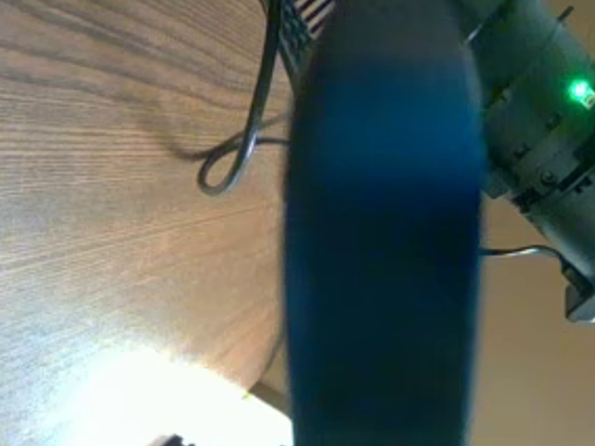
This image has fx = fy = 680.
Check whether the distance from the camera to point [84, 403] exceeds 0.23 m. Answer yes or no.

yes

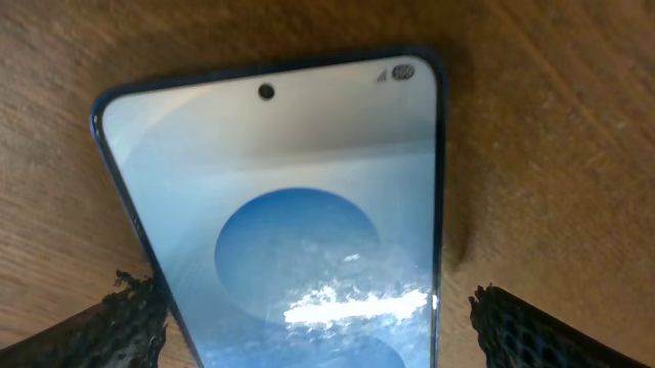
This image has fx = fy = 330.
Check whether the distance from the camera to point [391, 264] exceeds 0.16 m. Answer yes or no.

no

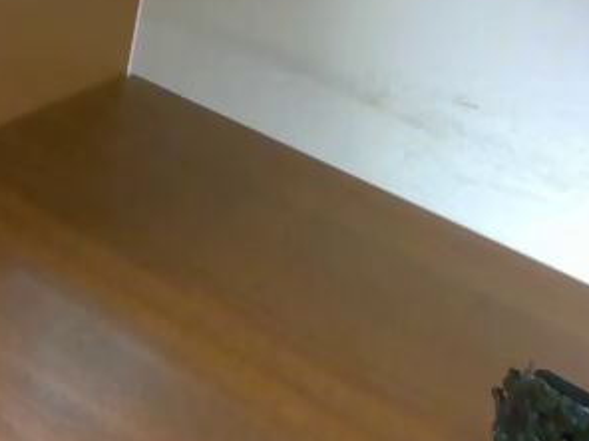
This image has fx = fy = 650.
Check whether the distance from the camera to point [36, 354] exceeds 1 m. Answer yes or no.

no

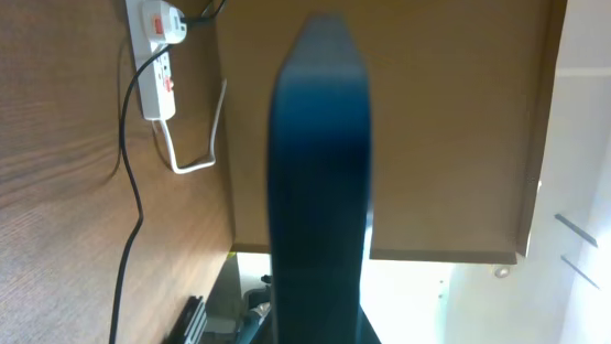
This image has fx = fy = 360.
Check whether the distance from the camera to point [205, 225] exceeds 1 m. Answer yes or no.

no

